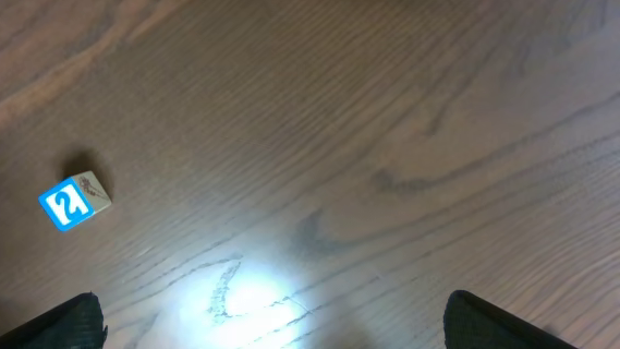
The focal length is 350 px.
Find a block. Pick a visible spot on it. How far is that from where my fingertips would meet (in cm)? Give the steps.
Where the fingertips would meet: pixel (267, 320), depth ≈ 9.5 cm
Block: pixel (76, 199), depth ≈ 24.2 cm
Ahead = object depth − fingertip depth = 24.2 − 9.5 = 14.7 cm
Right of the fingertips ≈ -13.1 cm
Down from the fingertips ≈ -2.9 cm
Distance = √(ahead² + right² + down²) = √(14.7² + (-13.1)² + (-2.9)²) = 19.9 cm
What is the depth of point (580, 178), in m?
0.275
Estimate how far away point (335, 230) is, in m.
0.281
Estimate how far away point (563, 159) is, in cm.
27.2
